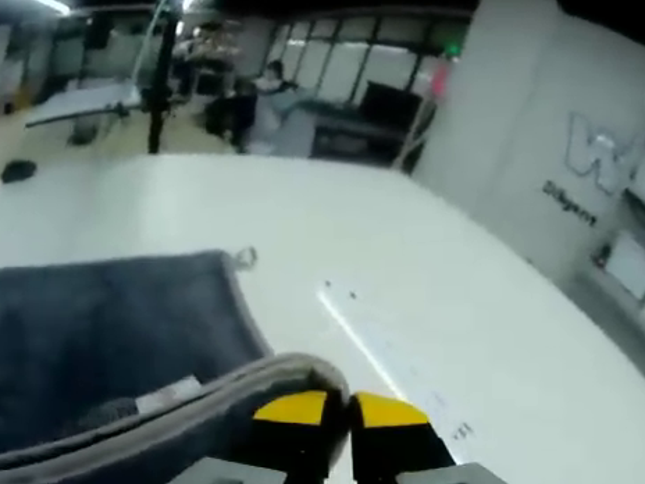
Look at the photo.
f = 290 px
As for the spot at pixel x=502, y=269 and the spot at pixel x=540, y=59, the farther away is the spot at pixel x=540, y=59.
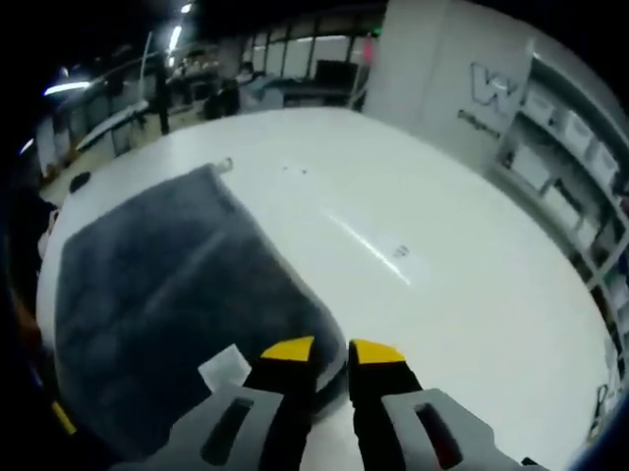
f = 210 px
As for the spot at pixel x=283, y=163 and the spot at pixel x=321, y=272, the farther away is the spot at pixel x=283, y=163.
